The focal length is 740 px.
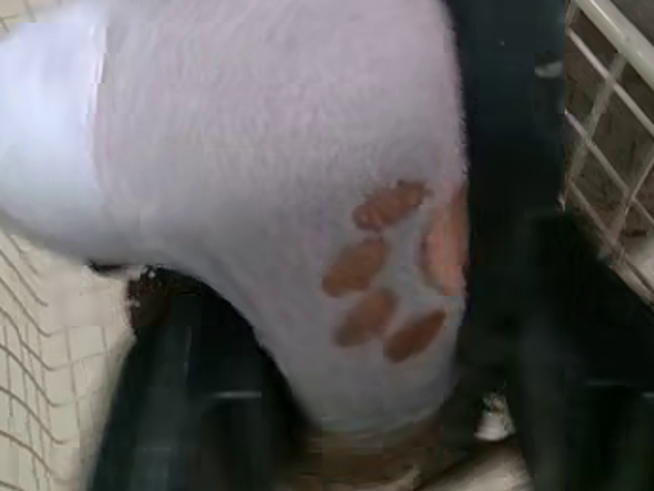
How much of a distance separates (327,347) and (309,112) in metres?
0.02

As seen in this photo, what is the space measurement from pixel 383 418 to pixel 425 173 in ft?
0.10

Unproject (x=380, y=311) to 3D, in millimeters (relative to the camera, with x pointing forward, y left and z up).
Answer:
(64, -5, -5)

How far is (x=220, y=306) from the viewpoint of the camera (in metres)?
0.07

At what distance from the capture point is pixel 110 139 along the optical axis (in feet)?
0.19

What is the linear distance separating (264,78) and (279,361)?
2.6 cm

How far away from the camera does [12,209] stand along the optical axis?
6.6 cm

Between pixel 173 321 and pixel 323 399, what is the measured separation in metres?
0.02

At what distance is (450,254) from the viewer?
0.06 meters

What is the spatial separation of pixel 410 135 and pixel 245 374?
0.03 meters

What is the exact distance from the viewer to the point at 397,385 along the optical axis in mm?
72

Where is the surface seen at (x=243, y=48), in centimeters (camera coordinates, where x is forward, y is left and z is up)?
(5.6, 0.6, 1.5)

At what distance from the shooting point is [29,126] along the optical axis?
0.06 meters

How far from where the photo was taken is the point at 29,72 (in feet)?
0.20

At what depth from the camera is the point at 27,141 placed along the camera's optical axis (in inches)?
2.43

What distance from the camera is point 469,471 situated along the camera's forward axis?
0.307 ft

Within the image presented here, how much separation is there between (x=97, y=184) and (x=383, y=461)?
0.154 feet

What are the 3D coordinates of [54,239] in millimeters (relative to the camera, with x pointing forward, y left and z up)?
(66, 24, 1)
